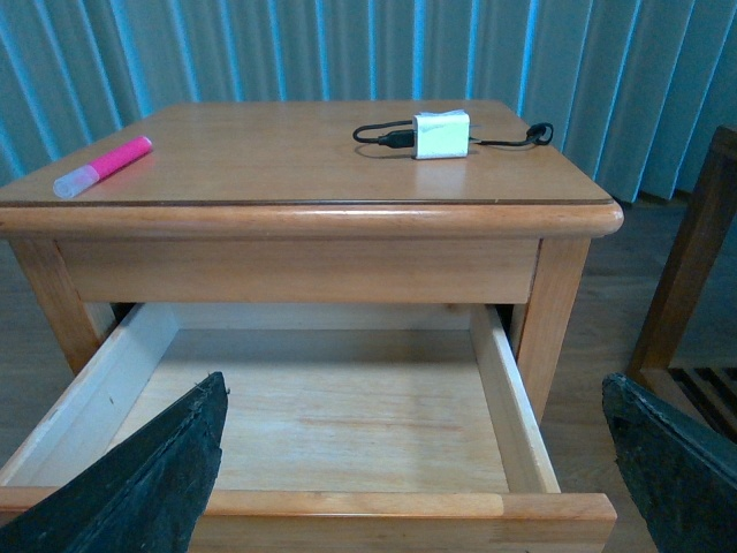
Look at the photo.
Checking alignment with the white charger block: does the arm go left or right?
Right
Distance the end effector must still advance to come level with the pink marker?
0.255 meters
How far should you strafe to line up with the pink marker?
0.233 meters to the left
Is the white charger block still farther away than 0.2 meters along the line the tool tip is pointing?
Yep
